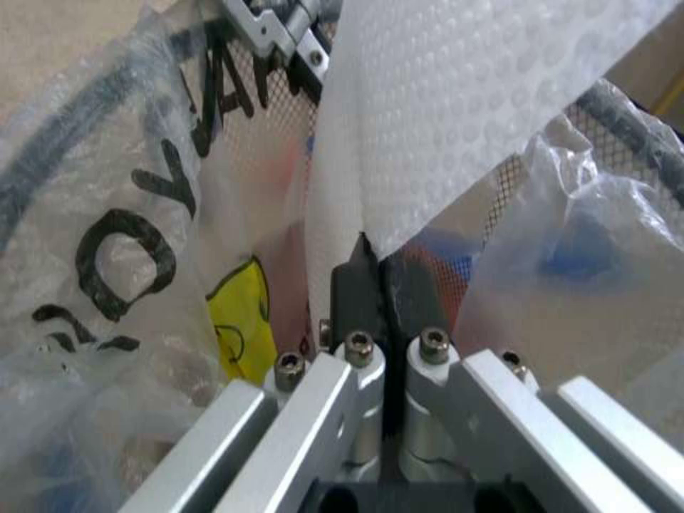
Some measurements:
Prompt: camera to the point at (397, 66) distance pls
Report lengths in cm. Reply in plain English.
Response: Looks like 11.4 cm.

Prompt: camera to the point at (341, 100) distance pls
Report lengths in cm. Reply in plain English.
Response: Looks like 14.0 cm.

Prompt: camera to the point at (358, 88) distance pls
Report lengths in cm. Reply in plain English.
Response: Looks like 13.0 cm.

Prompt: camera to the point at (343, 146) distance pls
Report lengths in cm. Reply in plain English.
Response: Looks like 14.1 cm.

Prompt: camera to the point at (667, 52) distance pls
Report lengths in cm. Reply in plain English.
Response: Looks like 140.0 cm.

